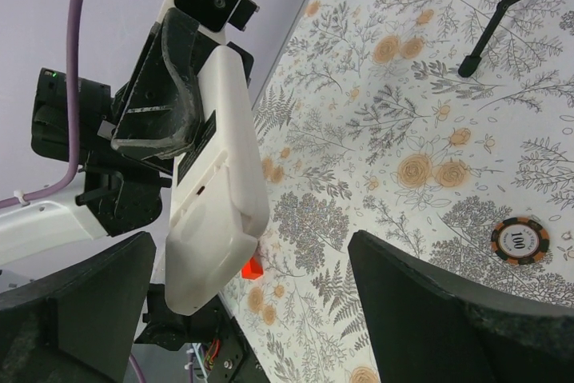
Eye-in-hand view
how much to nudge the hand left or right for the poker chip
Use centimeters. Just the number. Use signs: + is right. 22.2
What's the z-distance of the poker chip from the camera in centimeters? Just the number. 28.4
